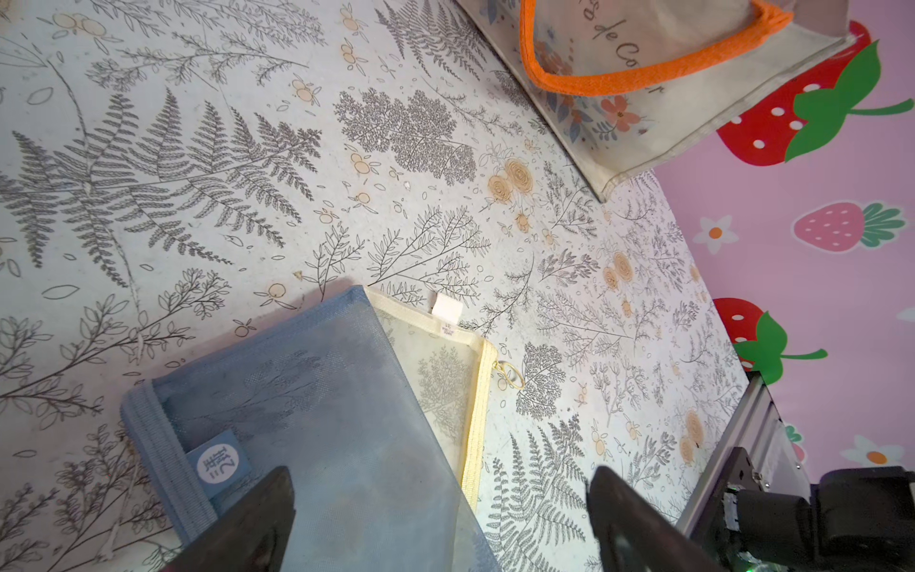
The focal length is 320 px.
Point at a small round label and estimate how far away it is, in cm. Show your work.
Position in the image: (217, 463)
Edges: (205, 451), (231, 477)
Span in the image = sqrt((231 - 205)^2 + (477 - 451)^2) = 37 px
Physical span ≈ 1.6 cm
Distance = focal length * physical span / span in the image = 320 * 1.6 / 37 = 13.8 cm
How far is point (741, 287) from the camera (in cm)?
52.4
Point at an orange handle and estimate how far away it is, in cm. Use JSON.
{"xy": [611, 84], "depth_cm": 27.6}
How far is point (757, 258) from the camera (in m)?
0.502
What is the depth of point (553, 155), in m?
0.383
